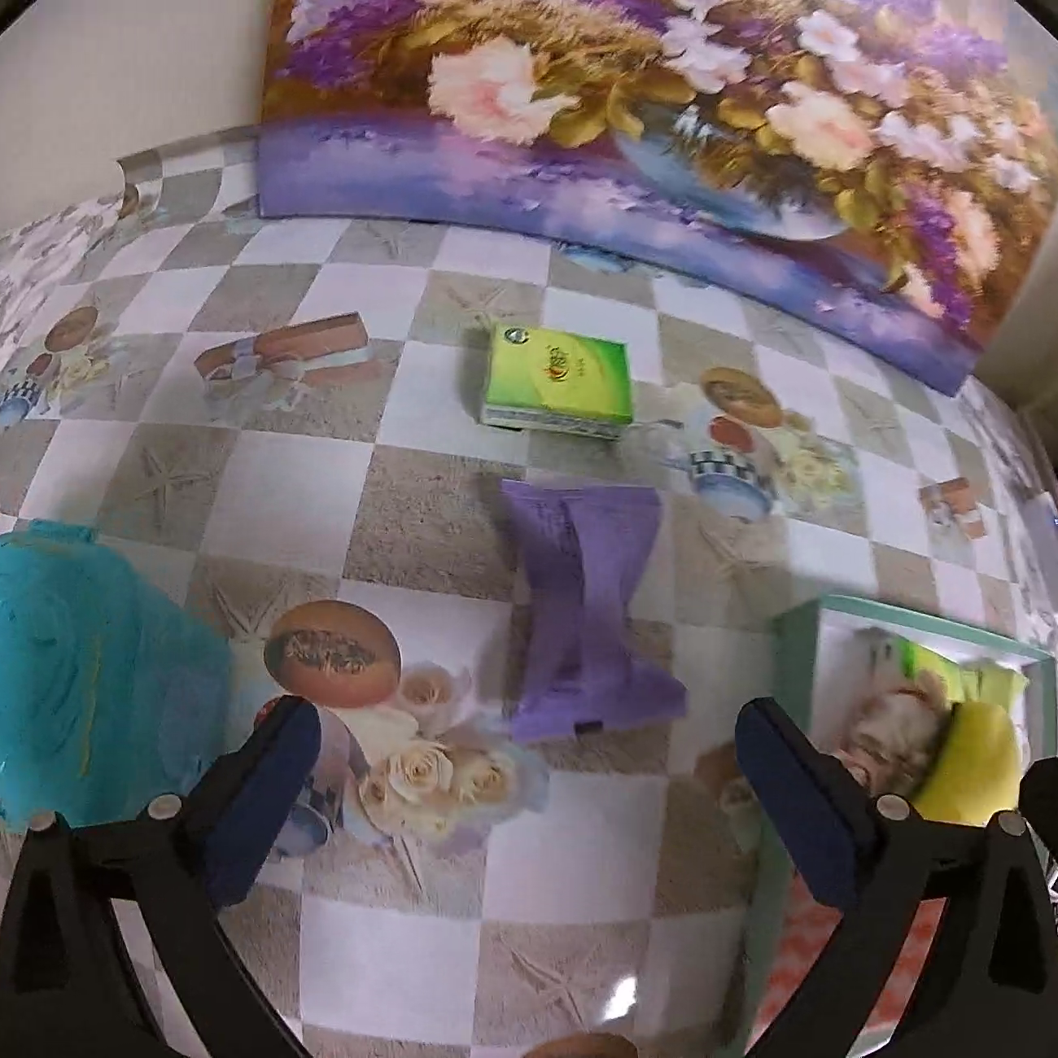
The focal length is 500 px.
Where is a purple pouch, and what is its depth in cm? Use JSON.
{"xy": [588, 607], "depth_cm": 15.6}
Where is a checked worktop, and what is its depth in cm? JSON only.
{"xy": [397, 920], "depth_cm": 14.3}
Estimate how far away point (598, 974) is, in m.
0.144
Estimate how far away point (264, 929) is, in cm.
13.0
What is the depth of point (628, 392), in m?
0.209
